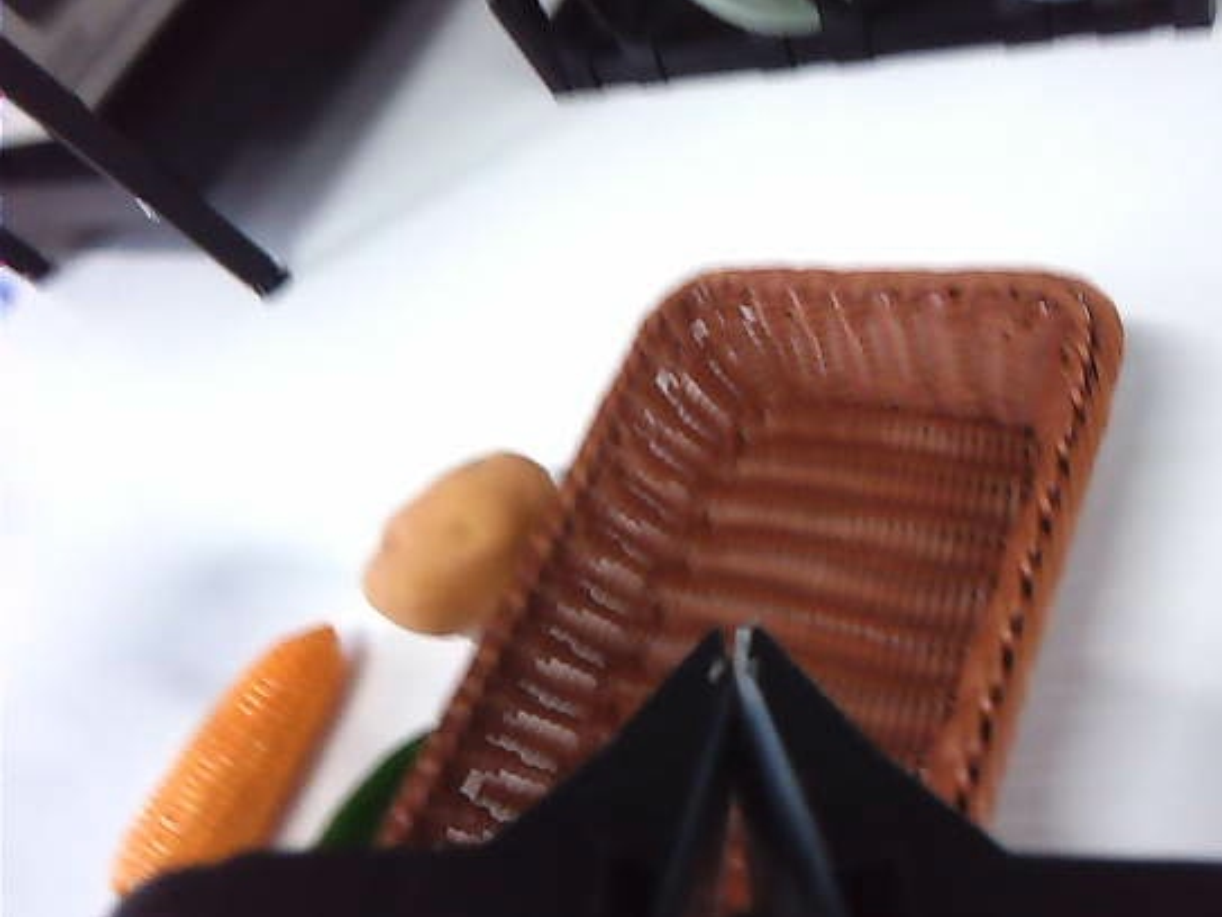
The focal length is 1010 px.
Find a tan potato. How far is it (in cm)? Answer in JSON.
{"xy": [441, 569], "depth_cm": 39.4}
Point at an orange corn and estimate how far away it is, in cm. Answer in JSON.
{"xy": [216, 805], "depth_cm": 42.8}
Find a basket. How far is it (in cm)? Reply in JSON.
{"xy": [841, 461], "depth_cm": 41.4}
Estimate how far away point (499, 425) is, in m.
0.53
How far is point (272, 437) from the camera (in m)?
0.62
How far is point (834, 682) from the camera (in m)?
0.37
